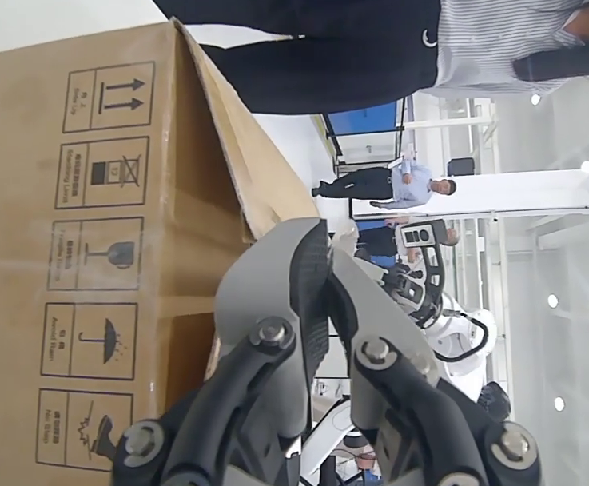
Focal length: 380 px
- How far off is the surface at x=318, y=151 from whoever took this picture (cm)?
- Estimated at 466.3 centimetres.
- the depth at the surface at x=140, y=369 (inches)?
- Roughly 6.2 inches from the viewpoint.
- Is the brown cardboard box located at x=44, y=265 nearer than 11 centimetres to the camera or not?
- Nope
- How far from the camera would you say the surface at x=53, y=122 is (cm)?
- Somewhere near 19.4 centimetres.
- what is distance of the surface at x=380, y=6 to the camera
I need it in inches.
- Around 33.4 inches.
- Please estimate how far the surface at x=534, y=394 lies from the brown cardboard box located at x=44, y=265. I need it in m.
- roughly 6.683 metres
